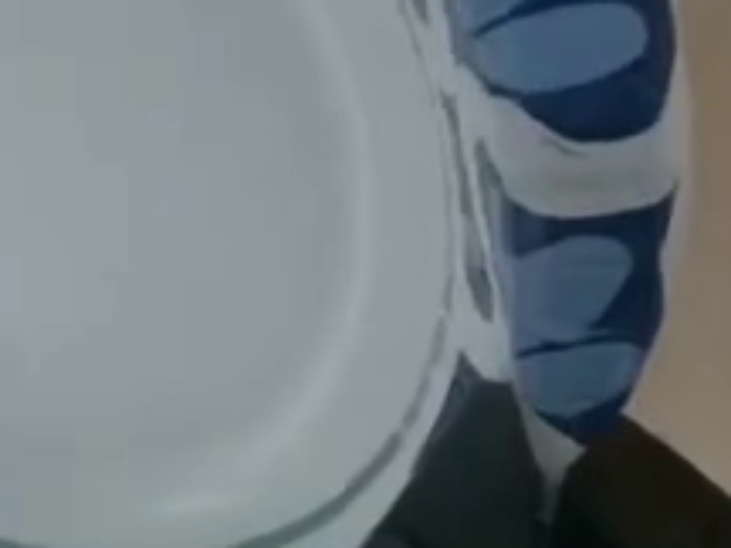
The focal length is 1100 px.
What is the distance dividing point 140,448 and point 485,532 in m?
0.099

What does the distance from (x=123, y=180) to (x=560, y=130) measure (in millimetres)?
77

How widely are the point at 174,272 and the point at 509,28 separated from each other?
78mm

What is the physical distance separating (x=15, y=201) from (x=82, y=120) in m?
0.017

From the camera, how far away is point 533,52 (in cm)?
8.6

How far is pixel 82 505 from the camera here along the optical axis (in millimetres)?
167

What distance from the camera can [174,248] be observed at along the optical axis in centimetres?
15.0

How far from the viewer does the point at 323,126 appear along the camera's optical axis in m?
0.136

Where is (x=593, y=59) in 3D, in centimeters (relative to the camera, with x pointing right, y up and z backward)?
(1.8, 1.7, -8.5)

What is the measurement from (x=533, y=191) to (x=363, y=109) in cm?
4.8

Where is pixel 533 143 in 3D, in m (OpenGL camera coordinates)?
(0.013, 0.010, -0.088)

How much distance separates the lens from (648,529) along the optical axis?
0.242 ft

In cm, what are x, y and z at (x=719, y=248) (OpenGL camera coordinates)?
(4.3, 0.3, -13.3)

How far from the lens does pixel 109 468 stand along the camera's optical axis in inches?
6.56

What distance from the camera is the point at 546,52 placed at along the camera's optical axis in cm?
8.6

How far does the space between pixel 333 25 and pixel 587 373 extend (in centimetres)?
5.7

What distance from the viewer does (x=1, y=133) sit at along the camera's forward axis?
0.488 feet

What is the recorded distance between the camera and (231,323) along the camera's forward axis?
153 millimetres
